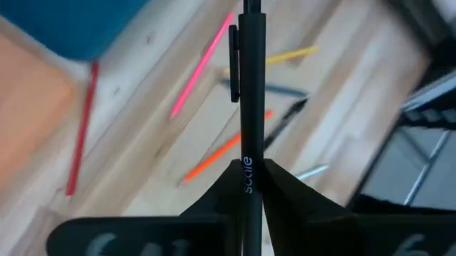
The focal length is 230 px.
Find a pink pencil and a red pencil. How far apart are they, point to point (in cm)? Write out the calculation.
Pink pencil: pixel (208, 54), depth ≈ 31.6 cm
Red pencil: pixel (78, 152), depth ≈ 27.4 cm
Difference across the image ≈ 20.0 cm
Depth difference = 31.6 − 27.4 = 4.2 cm
Total distance = √(difference across the image² + depth difference²) = √(20.0² + 4.2²) = 20.4 cm
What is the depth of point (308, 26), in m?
0.365
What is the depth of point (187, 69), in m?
0.309
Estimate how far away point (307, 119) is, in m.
0.379
